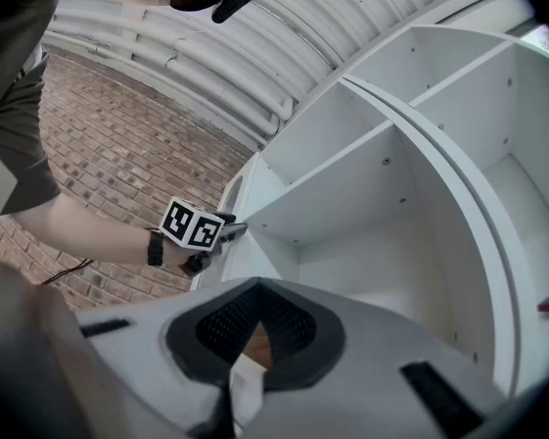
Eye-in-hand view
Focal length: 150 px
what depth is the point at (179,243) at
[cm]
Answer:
Relative to the camera, the point at (179,243) sits at a depth of 20.5 cm.
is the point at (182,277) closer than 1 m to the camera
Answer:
Yes
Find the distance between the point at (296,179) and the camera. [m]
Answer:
Along the camera's viewing axis, the point at (296,179) is 0.661 m out.
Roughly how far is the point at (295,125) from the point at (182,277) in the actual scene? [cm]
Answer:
distance from the point at (295,125) to the point at (182,277) is roughly 77.5 cm
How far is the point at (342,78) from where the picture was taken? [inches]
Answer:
From where the picture was taken, the point at (342,78) is about 11.4 in away.
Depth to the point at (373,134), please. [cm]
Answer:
The point at (373,134) has a depth from the camera of 17.1 cm.
